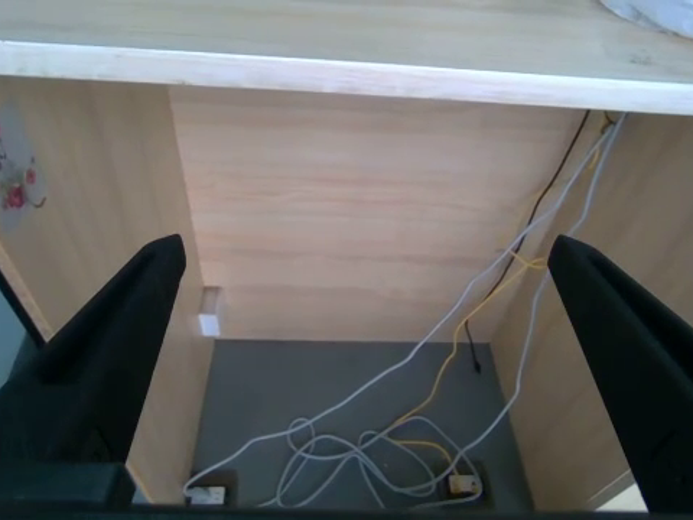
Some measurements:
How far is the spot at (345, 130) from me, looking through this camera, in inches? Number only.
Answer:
28.5
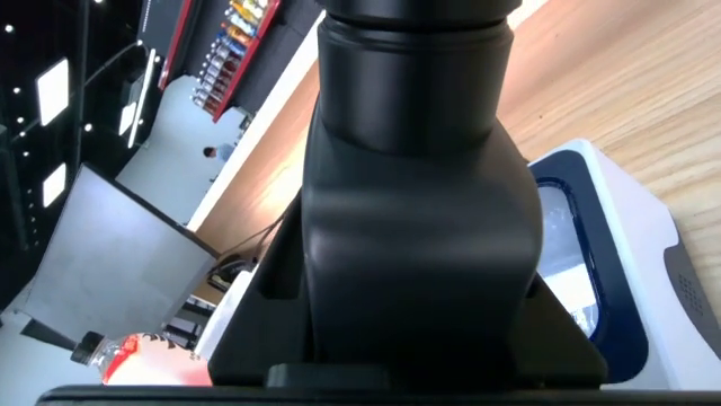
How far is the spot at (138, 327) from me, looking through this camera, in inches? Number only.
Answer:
29.1
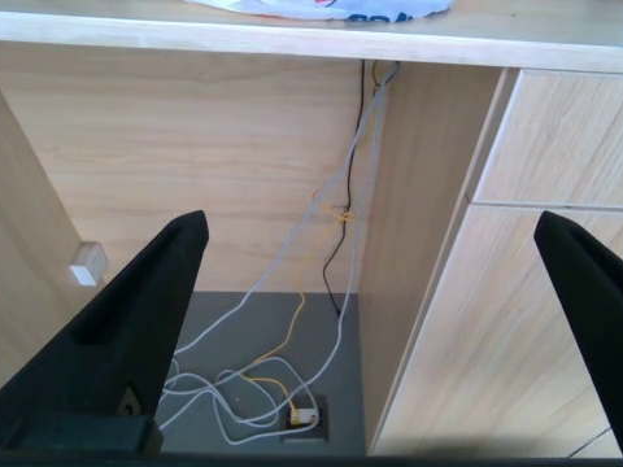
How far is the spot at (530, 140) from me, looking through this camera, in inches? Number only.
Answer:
11.9
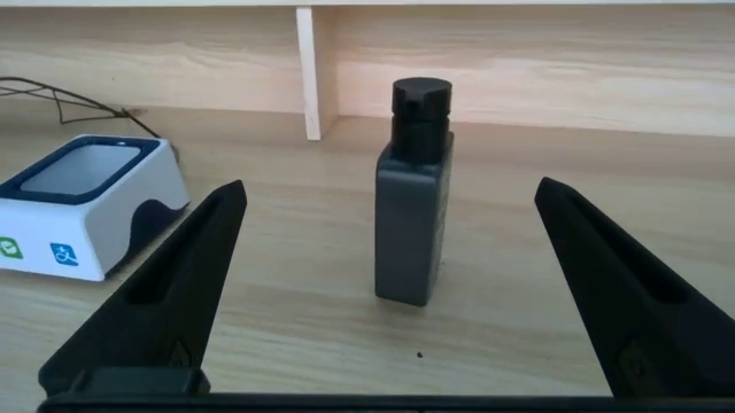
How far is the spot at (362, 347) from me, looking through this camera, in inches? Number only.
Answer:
8.6
